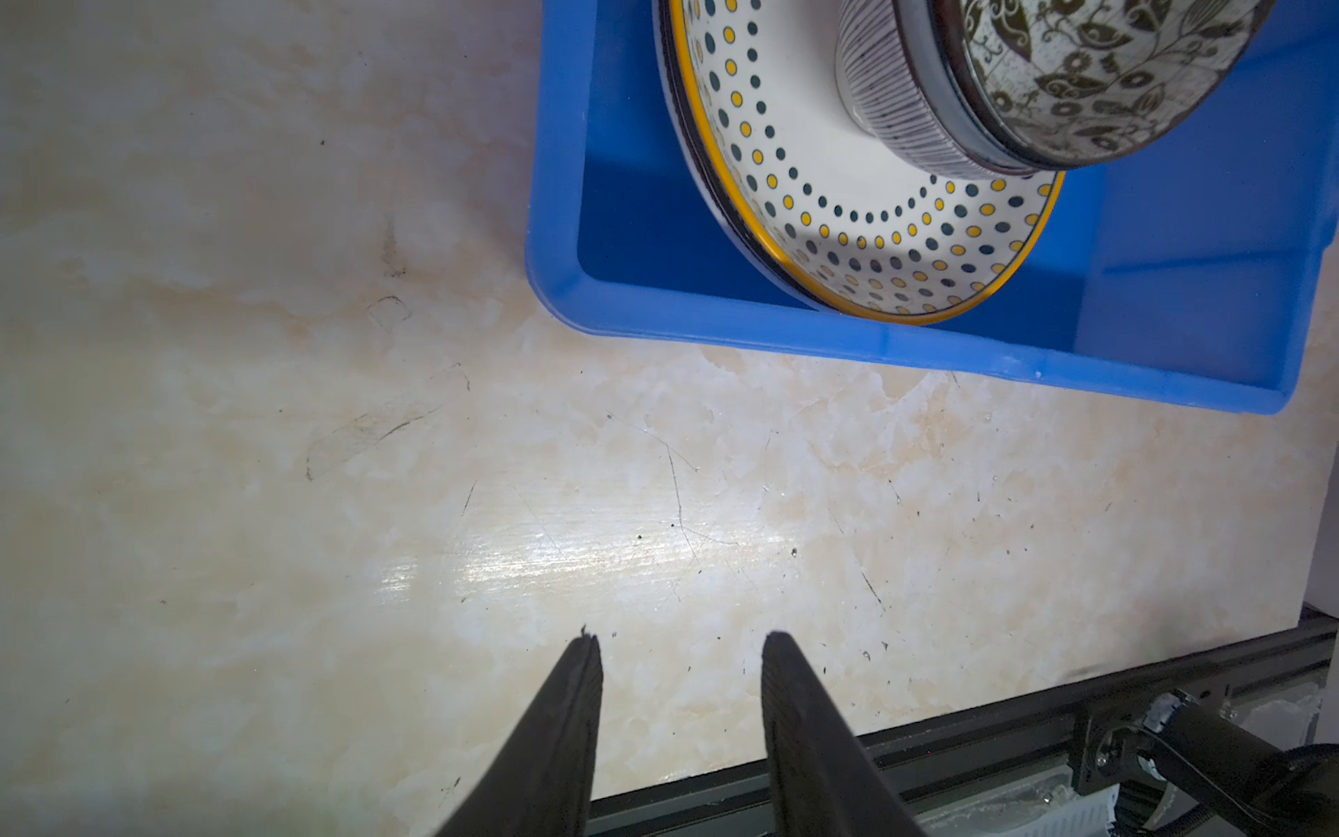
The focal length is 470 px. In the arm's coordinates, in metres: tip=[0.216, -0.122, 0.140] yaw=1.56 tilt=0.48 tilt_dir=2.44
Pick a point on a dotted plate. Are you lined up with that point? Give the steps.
Dotted plate: pixel (899, 245)
Going straight down, the gripper lands at: (581, 487)
Error right in the picture ~ 0.144 m
Error up in the picture ~ 0.105 m
Picture right, in the arm's axes = (cos(yaw), sin(yaw)) = (cos(1.56), sin(1.56)) = (0.011, 1.000)
Picture up, in the arm's axes = (-sin(yaw), cos(yaw)) = (-1.000, 0.011)
Move = error right * picture right + error up * picture up = 0.144 * (0.011, 1.000) + 0.105 * (-1.000, 0.011) = (-0.103, 0.145) m
Goal = tip + move = (0.216, -0.122) + (-0.103, 0.145) = (0.113, 0.023) m
Length of the move = sqrt((-0.103)**2 + 0.145**2) = 0.178 m
Lined up (within 0.02 m)? 0.178 >= 0.02, so no
